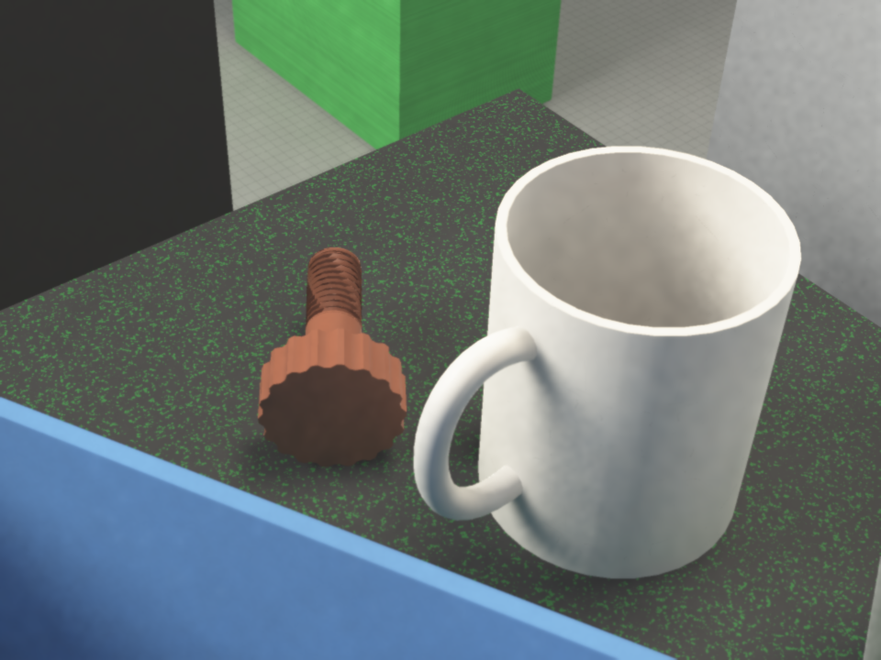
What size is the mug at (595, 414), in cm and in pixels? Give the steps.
Physical span ≈ 13.3 cm
Opposite edges: (542, 558), (692, 156)
Span in pixels = sqrt((692 - 542)^2 + (558 - 156)^2) = 429 px
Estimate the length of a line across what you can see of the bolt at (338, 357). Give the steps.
Physical span ≈ 4.1 cm
Opposite edges: (271, 357), (396, 357)
Span in pixels = 396 - 271 = 125 px
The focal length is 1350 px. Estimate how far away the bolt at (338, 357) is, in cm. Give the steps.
Depth = focal length * physical span / span in pixels = 1350 * 4.1 / 125 = 44.3 cm
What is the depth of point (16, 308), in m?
0.508
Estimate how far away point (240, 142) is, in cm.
194.5
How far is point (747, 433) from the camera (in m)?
0.403
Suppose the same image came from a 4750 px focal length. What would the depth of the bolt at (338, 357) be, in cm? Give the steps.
Depth = focal length * physical span / span in pixels = 4750 * 4.1 / 125 = 155.8 cm
